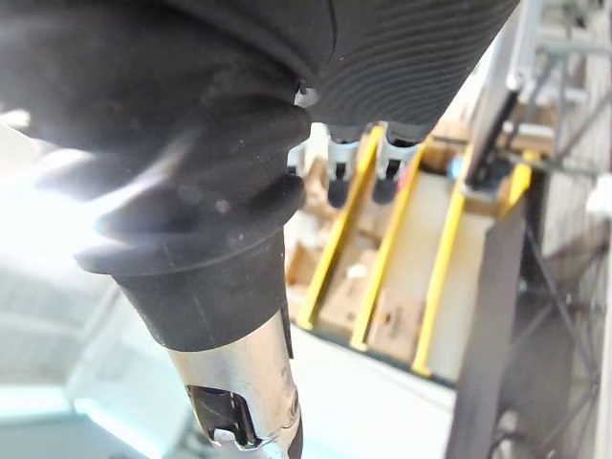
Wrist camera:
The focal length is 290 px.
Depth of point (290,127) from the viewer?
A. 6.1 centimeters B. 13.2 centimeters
A. 6.1 centimeters

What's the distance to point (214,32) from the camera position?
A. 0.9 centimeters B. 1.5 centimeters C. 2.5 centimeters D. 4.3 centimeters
D. 4.3 centimeters

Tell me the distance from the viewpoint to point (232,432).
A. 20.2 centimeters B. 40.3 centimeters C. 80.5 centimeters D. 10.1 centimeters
D. 10.1 centimeters

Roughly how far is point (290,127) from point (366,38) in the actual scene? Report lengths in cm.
2.4 centimeters

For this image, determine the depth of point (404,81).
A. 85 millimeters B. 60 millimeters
A. 85 millimeters

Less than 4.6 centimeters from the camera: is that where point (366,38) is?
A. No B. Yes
A. No

